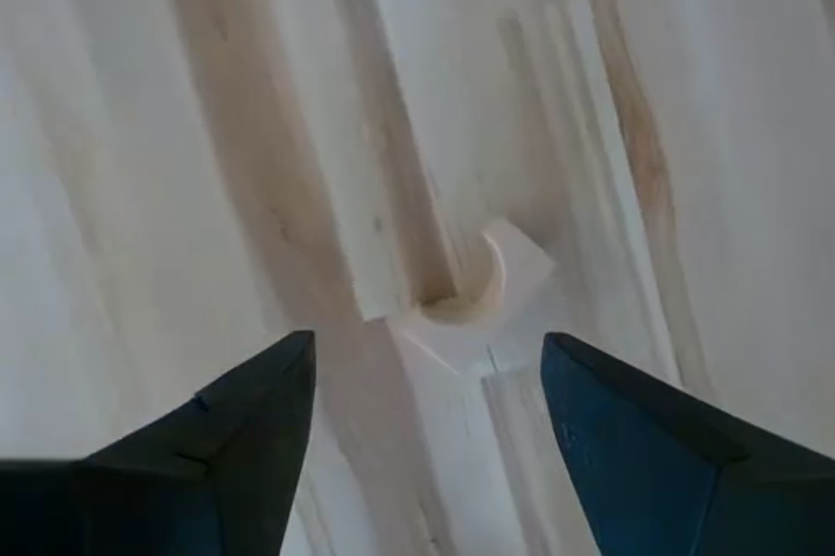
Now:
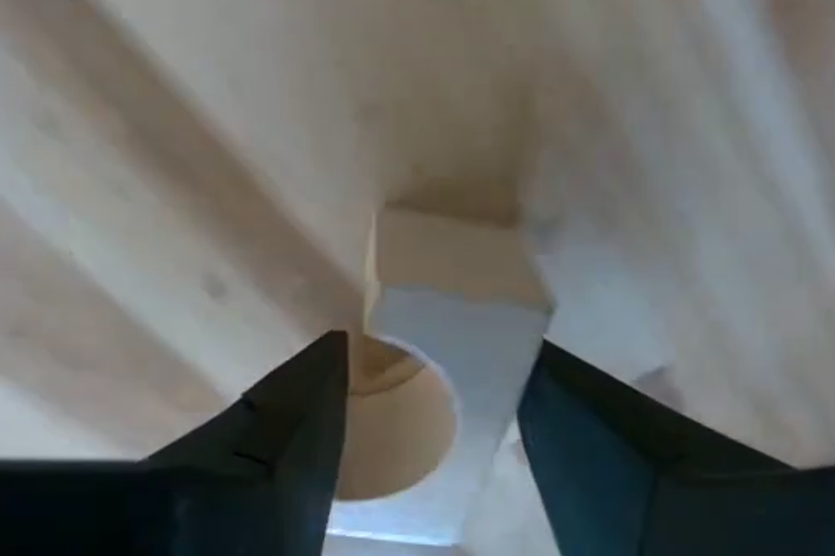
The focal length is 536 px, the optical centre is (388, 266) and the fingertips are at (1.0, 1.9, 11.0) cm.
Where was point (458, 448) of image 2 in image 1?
[501, 305]
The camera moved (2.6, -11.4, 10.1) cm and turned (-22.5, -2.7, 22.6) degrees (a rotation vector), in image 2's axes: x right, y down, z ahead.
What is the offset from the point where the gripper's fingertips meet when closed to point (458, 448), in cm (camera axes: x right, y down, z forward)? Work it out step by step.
Same point in image 1: (501, 305)
Lens distortion: small
With the camera's turn undone = (501, 305) rotated by (22.5, 2.7, -22.6) degrees = (499, 36)
Shift in y = 36 - 448 = -412 px
Pixels from centre = 36 - 266 = -230 px
Depth = (focal length * move down - pixels from centre * move ahead) / shift = (536 * (-11.4) - (-230) * 10.1) / (-412) = (-6110.4 - (-2323)) / (-412) = -3787.4 / (-412) = 9.2 cm
Right of the camera = (x - centre x) * depth / focal length = (458 - 388) * 9.2 / 536 = 1.2 cm
Down from the camera = (y - centre y) * depth / focal length = (448 - 266) * 9.2 / 536 = 3.1 cm
From the fingertips = (right, down, depth) - fingertips = (1.2, 3.1, 9.2) - (1.0, 1.9, 11.0) = (0.2, 1.2, -1.8) cm
Between the fingers? yes
